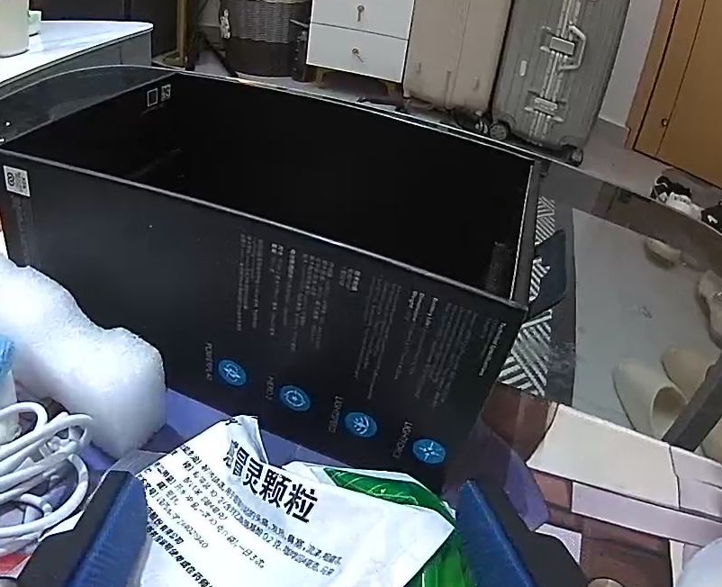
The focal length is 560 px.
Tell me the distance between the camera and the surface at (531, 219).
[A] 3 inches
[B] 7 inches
[B]

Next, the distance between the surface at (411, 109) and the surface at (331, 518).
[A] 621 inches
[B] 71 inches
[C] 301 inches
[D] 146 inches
[B]

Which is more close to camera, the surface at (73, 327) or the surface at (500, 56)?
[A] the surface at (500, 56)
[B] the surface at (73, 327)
[B]

